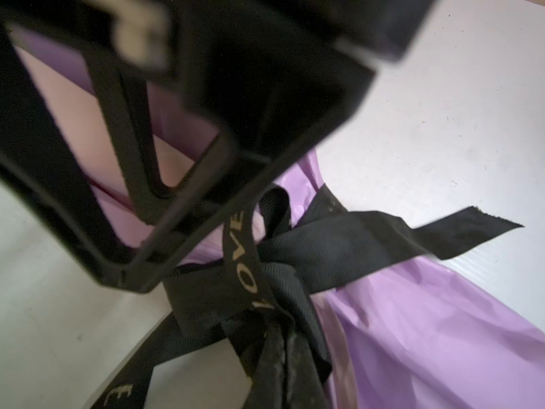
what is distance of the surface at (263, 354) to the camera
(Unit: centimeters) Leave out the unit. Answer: 7
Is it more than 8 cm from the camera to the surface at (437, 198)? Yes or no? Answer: Yes.
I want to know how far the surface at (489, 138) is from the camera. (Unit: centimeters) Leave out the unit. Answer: 19
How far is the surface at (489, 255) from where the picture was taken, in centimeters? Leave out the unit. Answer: 14
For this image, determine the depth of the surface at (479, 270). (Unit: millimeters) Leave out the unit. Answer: 139
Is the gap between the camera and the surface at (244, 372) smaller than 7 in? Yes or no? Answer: Yes.
